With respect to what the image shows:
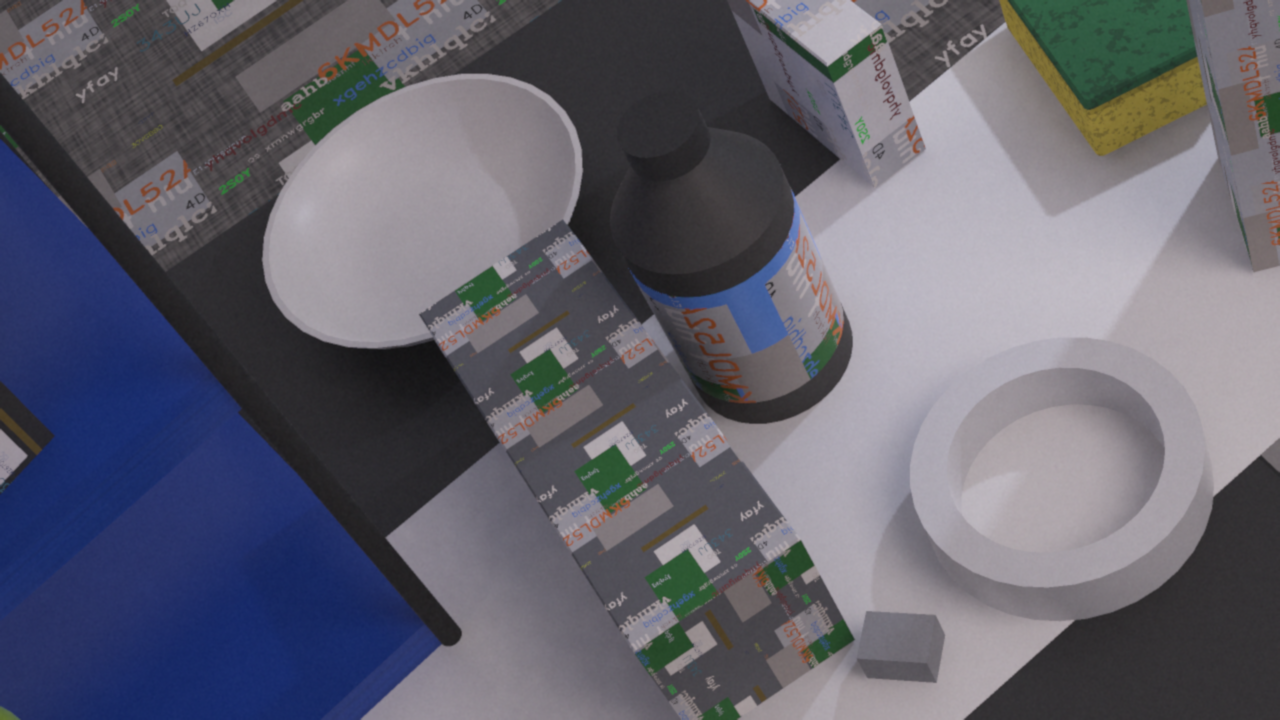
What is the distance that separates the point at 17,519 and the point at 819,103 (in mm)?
361

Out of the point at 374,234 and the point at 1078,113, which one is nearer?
the point at 1078,113

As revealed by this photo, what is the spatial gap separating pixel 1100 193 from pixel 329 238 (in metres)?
0.337

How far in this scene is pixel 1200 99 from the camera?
0.851m

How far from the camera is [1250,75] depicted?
2.368ft

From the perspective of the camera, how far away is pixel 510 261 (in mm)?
832

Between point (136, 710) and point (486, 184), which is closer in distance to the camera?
point (136, 710)

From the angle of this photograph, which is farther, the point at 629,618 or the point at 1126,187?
the point at 1126,187

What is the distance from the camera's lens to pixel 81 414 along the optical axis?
706 mm

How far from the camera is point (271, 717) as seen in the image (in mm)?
817

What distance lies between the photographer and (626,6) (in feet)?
3.289

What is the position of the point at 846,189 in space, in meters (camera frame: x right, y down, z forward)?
(0.085, -0.070, 0.894)

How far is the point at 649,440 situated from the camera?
761 mm

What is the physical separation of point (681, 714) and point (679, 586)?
55 mm

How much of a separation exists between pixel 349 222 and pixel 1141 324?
14.07 inches

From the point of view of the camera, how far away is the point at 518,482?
863 mm

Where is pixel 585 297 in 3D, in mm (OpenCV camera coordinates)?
(-20, -23, 809)
